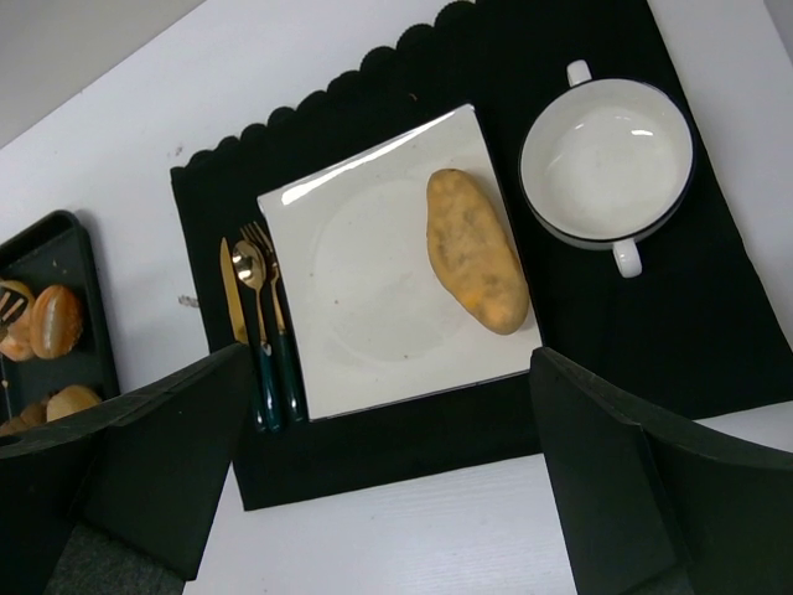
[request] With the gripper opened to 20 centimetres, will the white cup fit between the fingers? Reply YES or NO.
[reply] YES.
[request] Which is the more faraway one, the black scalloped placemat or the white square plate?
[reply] The white square plate is the farther one.
